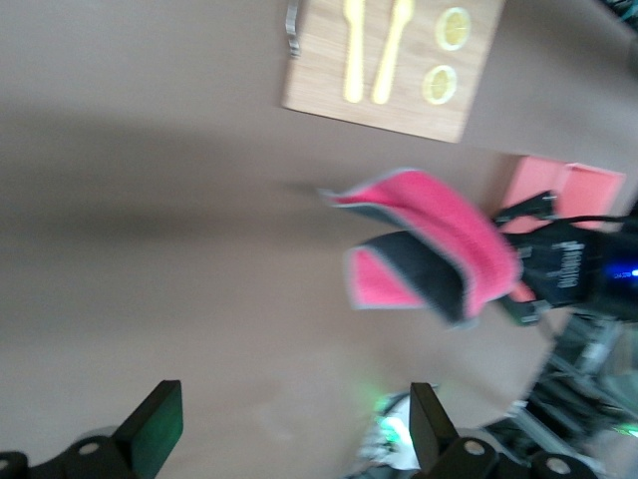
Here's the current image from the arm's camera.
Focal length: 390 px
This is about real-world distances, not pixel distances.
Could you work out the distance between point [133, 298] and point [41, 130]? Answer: Close to 23.0 centimeters.
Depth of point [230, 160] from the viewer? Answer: Looks like 50.9 centimeters.
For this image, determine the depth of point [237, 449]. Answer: Approximately 75.2 centimeters.
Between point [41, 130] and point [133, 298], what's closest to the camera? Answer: Closer: point [41, 130]
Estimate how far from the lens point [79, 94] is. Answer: It's roughly 39.7 centimeters from the lens.
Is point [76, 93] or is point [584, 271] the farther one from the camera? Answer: Point [76, 93] sits farther back.
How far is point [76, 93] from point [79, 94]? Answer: 0.3 centimeters or so.
